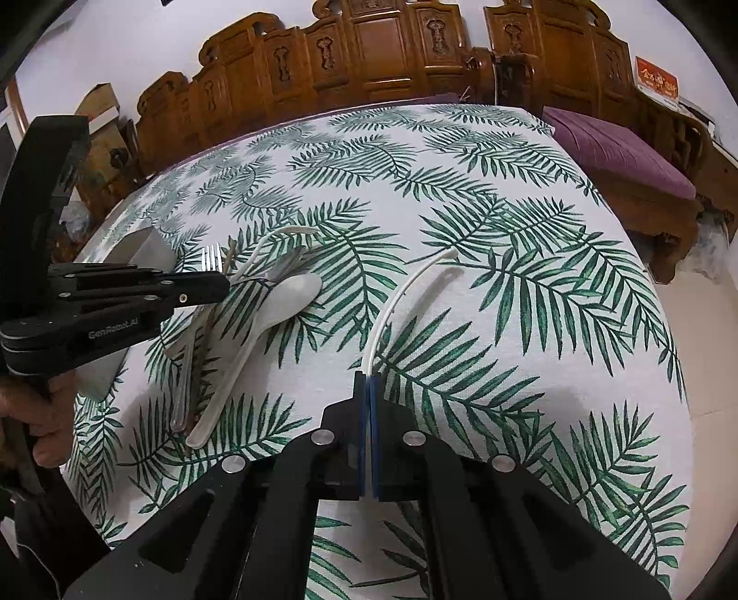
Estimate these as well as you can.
Question: Range to the leaf-print tablecloth located at column 530, row 258?
Answer: 18.6 cm.

Question: Is pixel column 473, row 332 nearer the camera than pixel column 425, row 191 is?
Answer: Yes.

Question: Need to know if the fork located at column 212, row 258 is further from the camera than pixel column 320, row 324.
Answer: Yes.

Question: Does pixel column 484, row 348 fall at a range of less than 40 cm from the camera?
Answer: Yes.

Question: Which is farther out, pixel column 422, row 80 or pixel column 484, row 207?
Answer: Pixel column 422, row 80.

